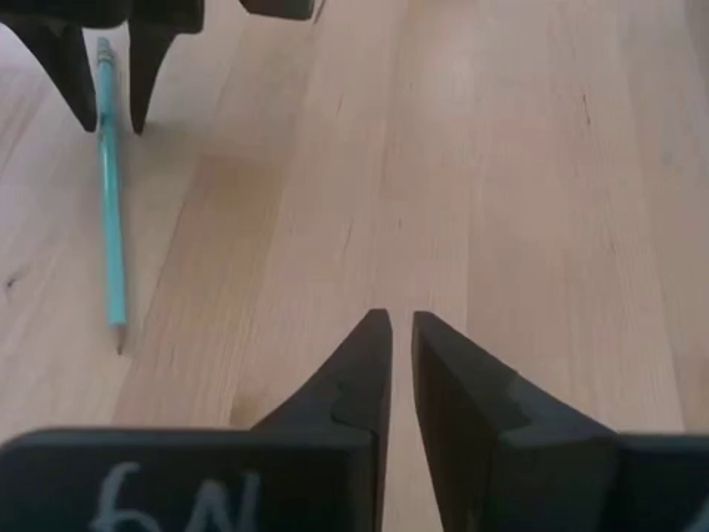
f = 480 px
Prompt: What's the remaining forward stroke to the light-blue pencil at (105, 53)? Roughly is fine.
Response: 20 centimetres

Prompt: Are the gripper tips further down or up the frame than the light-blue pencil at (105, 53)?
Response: down

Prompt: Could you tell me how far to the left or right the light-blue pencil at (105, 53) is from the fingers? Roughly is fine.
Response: left 15 centimetres

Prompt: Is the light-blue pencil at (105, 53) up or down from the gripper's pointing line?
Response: up

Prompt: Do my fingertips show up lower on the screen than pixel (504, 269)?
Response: yes

